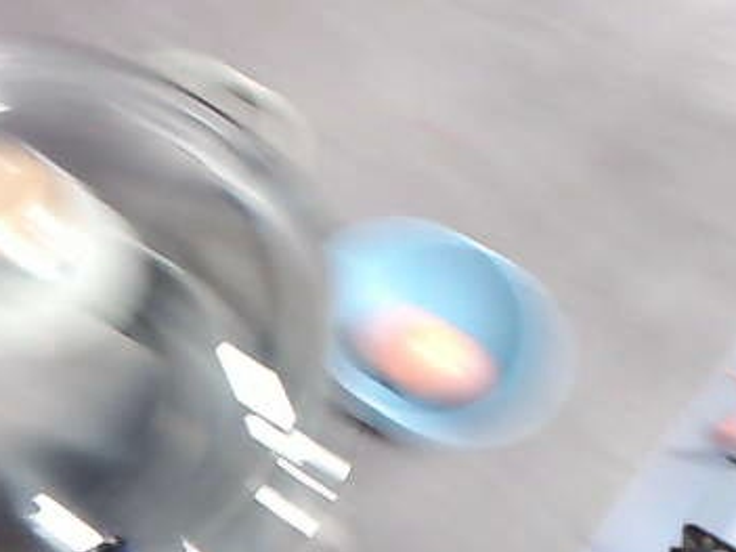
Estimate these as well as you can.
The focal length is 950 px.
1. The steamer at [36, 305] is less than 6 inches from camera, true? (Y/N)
N
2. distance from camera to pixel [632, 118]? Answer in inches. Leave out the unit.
26.2
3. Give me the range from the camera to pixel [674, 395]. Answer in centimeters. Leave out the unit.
54.5
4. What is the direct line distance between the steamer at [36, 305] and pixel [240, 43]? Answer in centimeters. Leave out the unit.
35.1
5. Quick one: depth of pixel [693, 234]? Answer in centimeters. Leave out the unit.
62.1
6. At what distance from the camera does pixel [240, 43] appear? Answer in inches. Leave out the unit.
24.4
